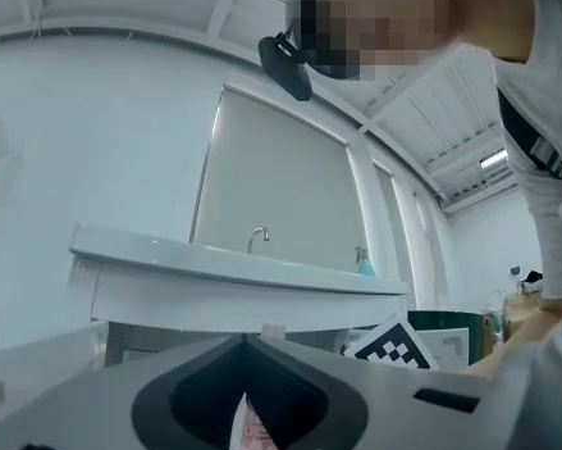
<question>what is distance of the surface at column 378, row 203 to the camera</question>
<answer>The depth is 186 centimetres.</answer>
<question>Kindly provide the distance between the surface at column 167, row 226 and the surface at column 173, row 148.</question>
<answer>Close to 43 centimetres.</answer>
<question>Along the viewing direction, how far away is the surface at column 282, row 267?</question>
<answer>I'd say 39 centimetres.</answer>
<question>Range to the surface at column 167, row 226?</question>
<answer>It's about 73 centimetres away.</answer>
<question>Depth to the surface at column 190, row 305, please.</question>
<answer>I'd say 29 centimetres.</answer>
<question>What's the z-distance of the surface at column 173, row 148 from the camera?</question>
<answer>Its depth is about 86 centimetres.</answer>
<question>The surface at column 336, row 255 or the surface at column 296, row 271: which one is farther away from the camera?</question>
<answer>The surface at column 336, row 255, by depth.</answer>
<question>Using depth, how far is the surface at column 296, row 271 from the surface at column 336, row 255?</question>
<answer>Approximately 113 centimetres.</answer>
